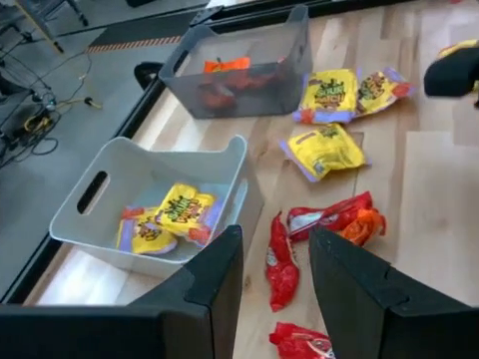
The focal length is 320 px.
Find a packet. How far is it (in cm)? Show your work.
Location: (322, 150)
Edges: (295, 163), (353, 141)
Size in the image = sqrt((353 - 295)^2 + (163 - 141)^2) = 62 px
Actual size: about 7.1 cm
Distance = focal length * actual size / size in the image = 320 * 7.1 / 62 = 36.6 cm
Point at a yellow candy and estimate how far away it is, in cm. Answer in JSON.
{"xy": [143, 238], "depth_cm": 36.8}
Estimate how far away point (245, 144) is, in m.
0.301
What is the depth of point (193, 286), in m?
0.065
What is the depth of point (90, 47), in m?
3.457
